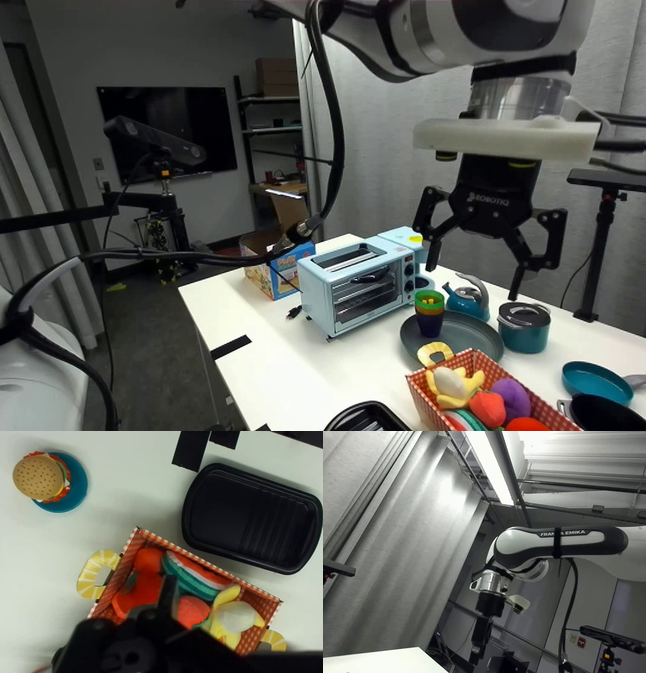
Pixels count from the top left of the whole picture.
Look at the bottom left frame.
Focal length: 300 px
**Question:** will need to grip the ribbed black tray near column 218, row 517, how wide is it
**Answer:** ~15.5 cm

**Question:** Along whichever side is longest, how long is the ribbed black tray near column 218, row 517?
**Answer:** ~25.8 cm

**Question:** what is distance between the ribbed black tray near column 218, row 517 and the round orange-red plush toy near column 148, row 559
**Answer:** ~15.4 cm

